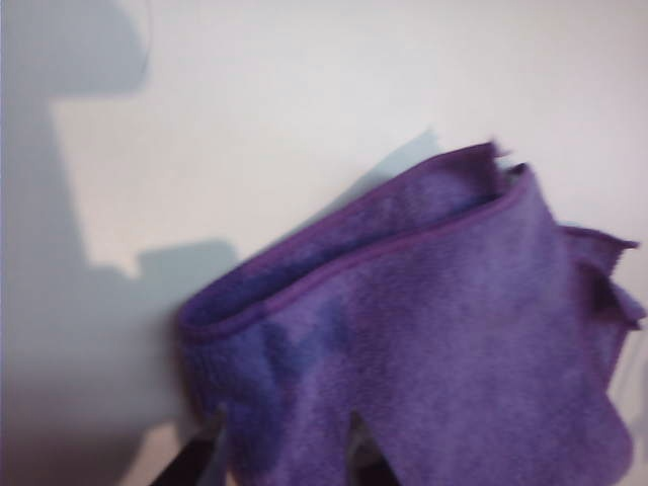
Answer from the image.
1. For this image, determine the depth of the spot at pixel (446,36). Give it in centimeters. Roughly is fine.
18 cm
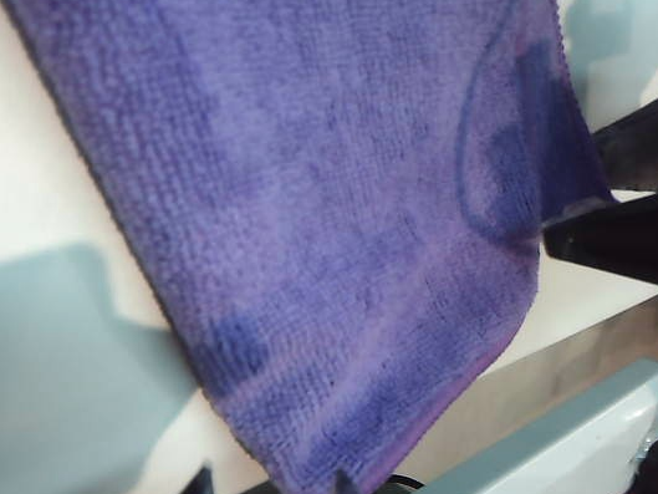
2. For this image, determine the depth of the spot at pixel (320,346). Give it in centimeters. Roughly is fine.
14 cm
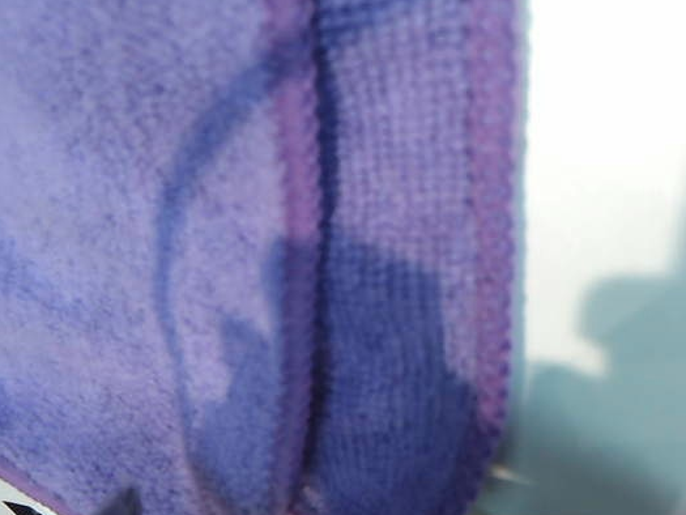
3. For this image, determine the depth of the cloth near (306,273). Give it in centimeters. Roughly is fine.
8 cm
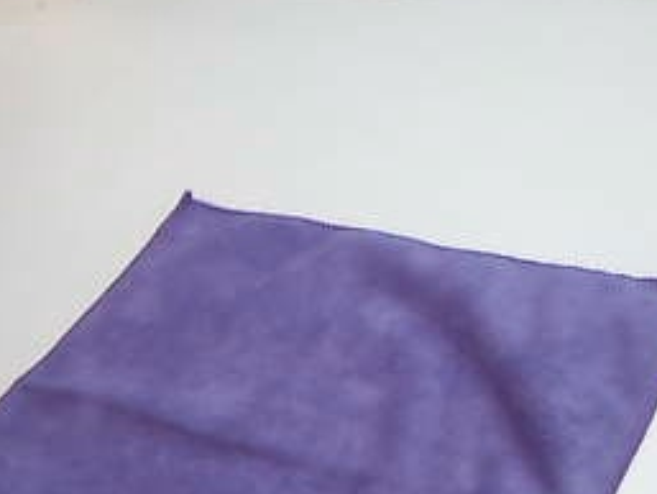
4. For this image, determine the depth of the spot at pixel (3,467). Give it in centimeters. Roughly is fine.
53 cm
